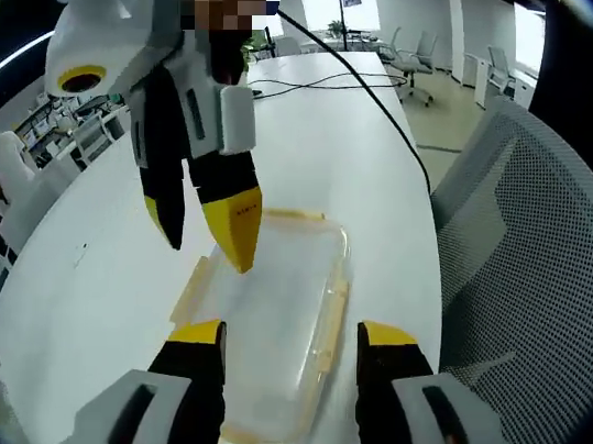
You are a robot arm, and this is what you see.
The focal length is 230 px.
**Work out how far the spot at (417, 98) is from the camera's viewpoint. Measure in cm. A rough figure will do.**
273 cm

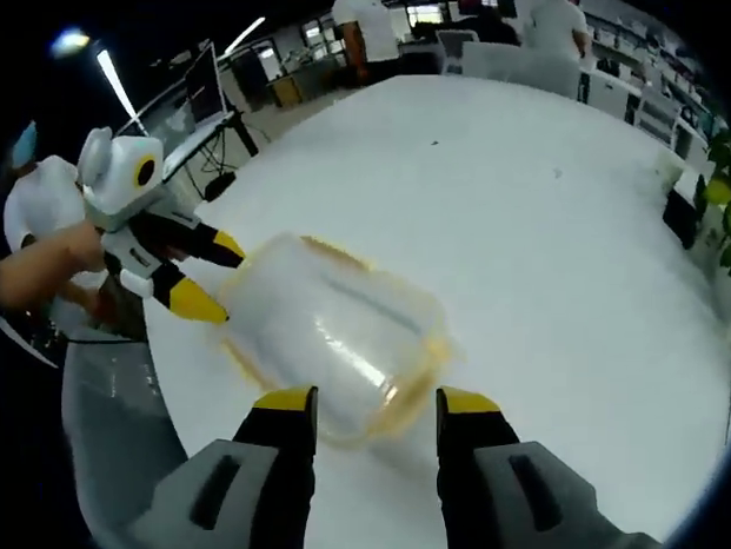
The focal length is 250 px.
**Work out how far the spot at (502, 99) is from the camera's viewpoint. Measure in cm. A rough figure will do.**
46 cm

